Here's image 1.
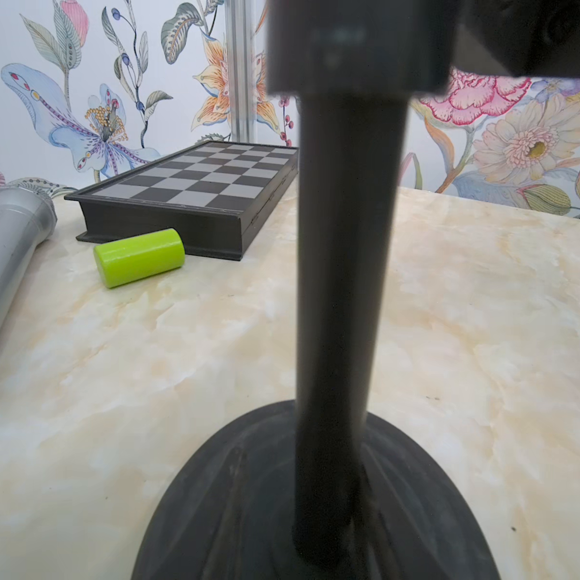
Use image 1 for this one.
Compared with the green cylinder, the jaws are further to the right in the image.
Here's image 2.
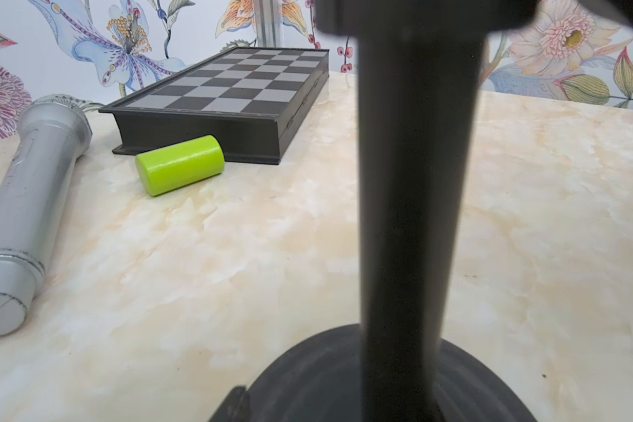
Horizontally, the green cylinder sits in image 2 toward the left.
